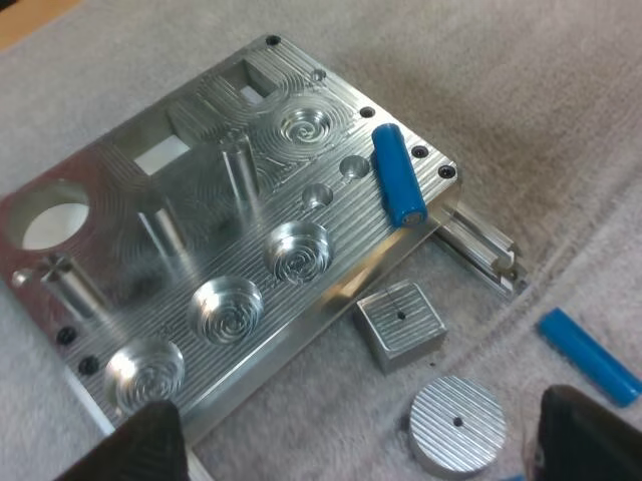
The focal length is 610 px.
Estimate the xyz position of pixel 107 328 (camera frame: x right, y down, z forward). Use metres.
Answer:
(-0.119, 0.040, 0.324)

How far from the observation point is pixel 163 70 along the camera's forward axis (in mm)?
505

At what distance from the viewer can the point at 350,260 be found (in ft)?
1.124

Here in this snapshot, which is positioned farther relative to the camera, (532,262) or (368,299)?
(532,262)

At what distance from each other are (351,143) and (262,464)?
0.198 m

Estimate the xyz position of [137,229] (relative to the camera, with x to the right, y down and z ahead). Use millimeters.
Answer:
(-114, -13, 356)

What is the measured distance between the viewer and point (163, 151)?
1.352 ft

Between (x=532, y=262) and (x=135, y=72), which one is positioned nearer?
(x=532, y=262)

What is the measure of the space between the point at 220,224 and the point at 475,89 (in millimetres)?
245

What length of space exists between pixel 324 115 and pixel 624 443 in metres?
0.342

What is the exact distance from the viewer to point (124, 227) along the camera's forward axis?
357 mm

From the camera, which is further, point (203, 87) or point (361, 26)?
point (361, 26)

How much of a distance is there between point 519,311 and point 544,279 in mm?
30

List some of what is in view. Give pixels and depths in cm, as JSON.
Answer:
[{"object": "machined aluminium fixture plate", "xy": [252, 230], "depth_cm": 35.3}, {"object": "round ribbed aluminium disc", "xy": [457, 424], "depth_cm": 32.2}, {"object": "small square aluminium block", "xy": [400, 323], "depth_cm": 35.1}]

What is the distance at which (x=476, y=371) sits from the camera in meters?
0.364

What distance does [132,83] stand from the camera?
0.498 meters

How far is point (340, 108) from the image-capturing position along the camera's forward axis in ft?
1.313

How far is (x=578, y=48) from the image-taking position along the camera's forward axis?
1.649 ft
